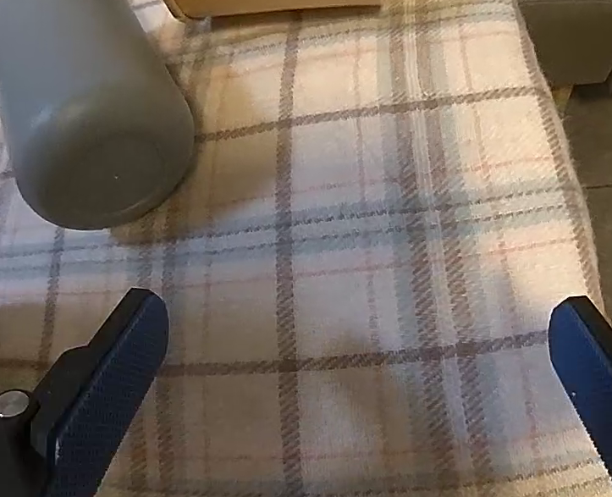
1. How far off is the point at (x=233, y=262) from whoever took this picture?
about 0.187 metres
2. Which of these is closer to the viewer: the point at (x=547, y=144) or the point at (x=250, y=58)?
the point at (x=547, y=144)
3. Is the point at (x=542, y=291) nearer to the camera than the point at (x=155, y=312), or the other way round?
the point at (x=155, y=312)
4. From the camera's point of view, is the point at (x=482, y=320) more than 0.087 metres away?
yes
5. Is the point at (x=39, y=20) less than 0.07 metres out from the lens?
no
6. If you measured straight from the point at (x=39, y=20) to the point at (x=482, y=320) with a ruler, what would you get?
about 0.190 metres
